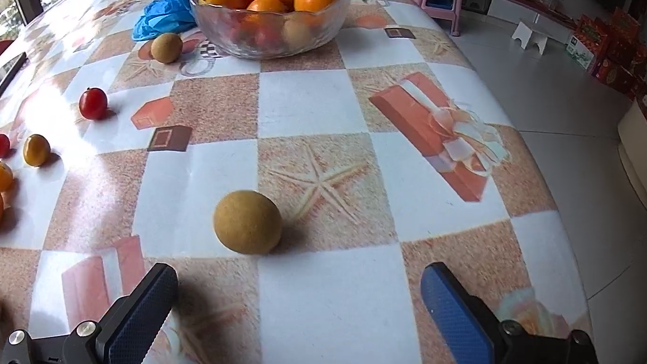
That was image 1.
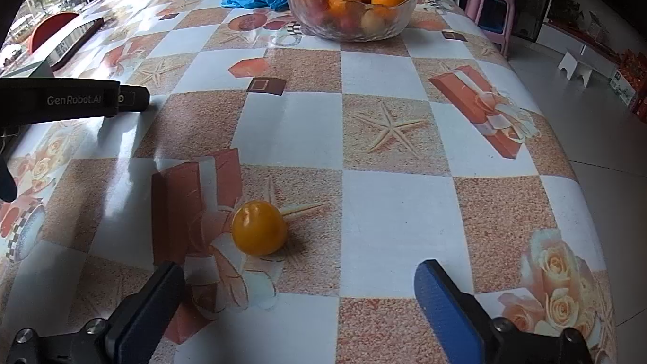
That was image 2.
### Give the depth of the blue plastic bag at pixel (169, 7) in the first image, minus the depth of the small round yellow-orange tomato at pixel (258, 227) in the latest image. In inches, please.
4.5 inches

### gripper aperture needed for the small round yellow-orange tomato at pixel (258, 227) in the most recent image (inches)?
0.9 inches

